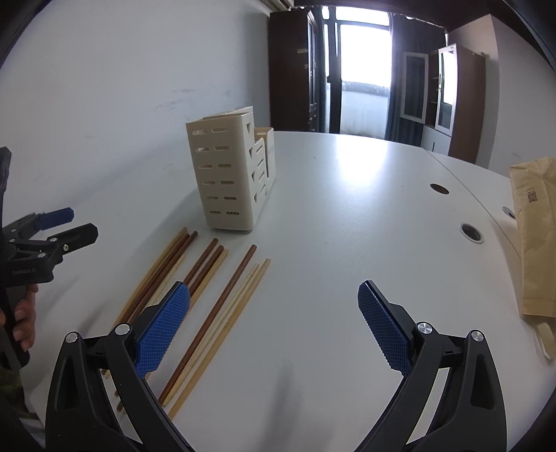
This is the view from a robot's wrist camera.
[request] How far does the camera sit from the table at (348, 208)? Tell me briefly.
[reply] About 32.3cm.
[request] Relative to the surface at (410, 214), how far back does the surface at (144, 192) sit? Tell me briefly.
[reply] 9.8cm more distance.
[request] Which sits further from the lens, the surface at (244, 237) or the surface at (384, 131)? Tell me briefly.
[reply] The surface at (384, 131) is deeper.
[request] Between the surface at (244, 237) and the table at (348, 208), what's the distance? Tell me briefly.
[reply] roughly 16.6cm
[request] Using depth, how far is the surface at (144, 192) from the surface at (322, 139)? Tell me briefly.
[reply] Around 60.5cm, point to point.
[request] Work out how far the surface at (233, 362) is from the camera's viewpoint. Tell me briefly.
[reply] The surface at (233, 362) sits about 14.3cm away.
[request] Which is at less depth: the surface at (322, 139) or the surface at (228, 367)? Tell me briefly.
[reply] The surface at (228, 367), by the look of it.
